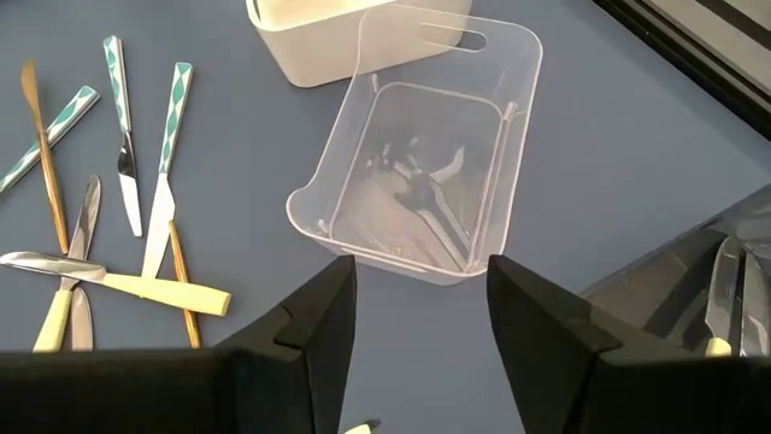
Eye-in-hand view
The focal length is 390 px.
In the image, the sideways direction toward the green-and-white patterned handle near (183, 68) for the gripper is left.
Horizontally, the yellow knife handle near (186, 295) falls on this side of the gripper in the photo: left
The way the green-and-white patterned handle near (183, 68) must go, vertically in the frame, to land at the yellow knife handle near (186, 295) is down.
